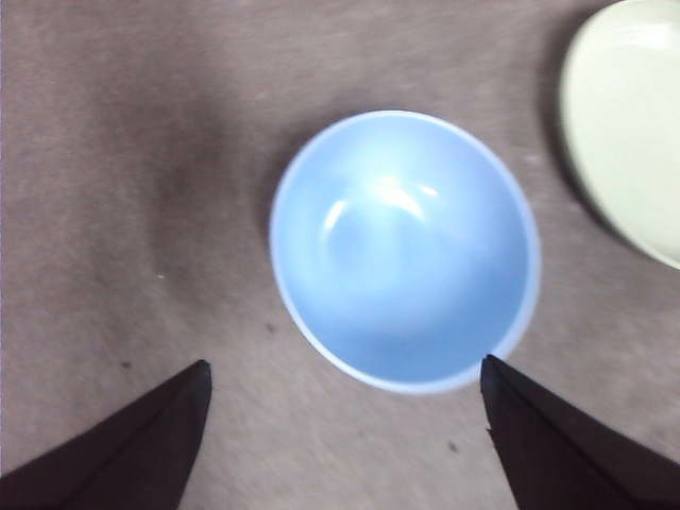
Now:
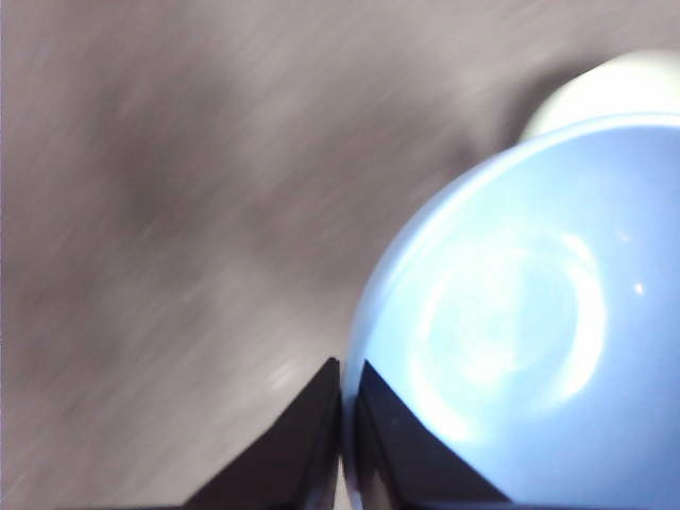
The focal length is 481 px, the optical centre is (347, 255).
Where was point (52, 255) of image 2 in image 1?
[190, 111]
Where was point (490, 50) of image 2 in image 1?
out of view
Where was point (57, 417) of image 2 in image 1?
[192, 237]
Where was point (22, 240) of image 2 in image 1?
[168, 97]
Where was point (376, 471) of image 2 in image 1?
on the gripper
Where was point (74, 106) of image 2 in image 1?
out of view
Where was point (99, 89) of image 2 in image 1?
out of view
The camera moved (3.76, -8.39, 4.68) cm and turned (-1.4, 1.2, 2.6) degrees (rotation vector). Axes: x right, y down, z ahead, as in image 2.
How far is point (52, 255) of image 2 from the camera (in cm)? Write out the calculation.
Same point in image 1: (190, 111)
Lens distortion: small
Corrected for the turn = (190, 111) rotated by (1.4, -1.2, -2.6) degrees = (171, 105)
Disparity in y = 105 - 255 = -150 px
Pixels from centre = 105 - 255 = -150 px
Depth = (focal length · move down - pixels from centre · move ahead) / disparity = (481 · (-8.39) - (-150) · 4.68) / (-150) = (-4035.59 - (-702)) / (-150) = -3333.59 / (-150) = 22.2 cm
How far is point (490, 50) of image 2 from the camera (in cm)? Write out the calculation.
Same point in image 1: out of view, so can't triangulate
Depth ≈ 29.9 cm
